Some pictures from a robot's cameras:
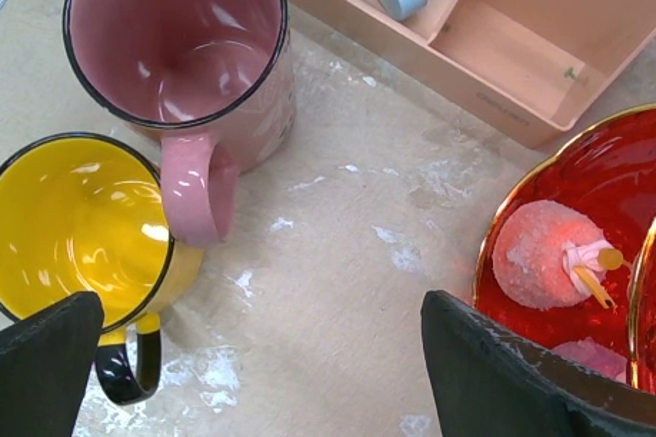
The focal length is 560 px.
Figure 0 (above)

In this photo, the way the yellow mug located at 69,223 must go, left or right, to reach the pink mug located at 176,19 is right.
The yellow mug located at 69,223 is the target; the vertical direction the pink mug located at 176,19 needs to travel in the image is down.
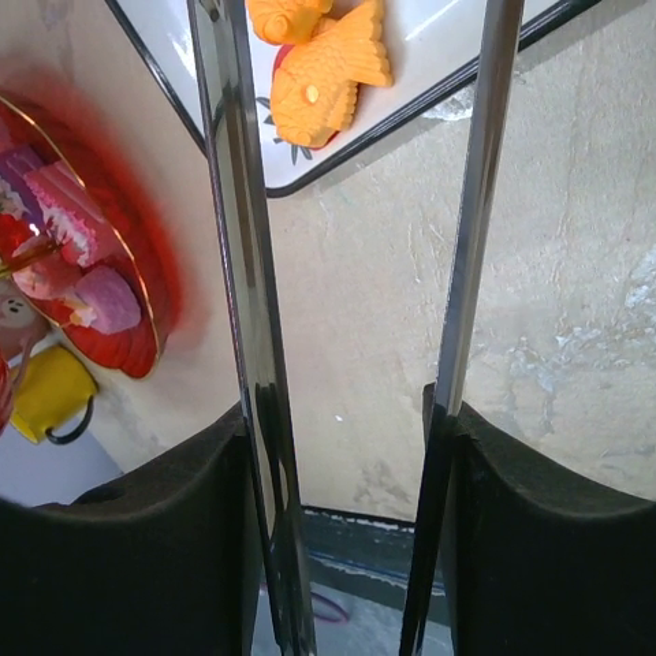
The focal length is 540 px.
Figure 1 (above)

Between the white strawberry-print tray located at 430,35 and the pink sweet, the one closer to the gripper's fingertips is the white strawberry-print tray.
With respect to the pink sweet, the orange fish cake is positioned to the right in the frame.
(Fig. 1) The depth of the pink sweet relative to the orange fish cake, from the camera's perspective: farther.
